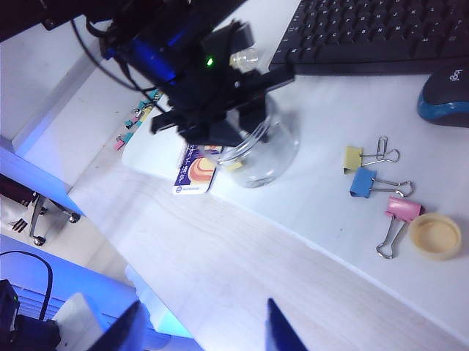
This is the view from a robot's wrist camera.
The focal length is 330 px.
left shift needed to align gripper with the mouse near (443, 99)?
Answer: No.
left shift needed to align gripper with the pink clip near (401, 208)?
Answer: No.
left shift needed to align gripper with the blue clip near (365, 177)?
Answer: No.
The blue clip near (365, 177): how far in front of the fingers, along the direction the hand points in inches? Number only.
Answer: 7.6
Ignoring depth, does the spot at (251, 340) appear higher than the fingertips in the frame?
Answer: No.
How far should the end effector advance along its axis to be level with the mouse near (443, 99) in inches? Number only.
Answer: 7.9
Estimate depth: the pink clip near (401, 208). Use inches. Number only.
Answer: 10.4
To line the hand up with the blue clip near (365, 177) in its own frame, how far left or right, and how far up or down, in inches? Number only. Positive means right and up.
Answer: 4.7, -3.0
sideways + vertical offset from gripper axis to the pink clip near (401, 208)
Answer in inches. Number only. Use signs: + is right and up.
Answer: 5.3, -3.2
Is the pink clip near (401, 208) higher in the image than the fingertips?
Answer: Yes.
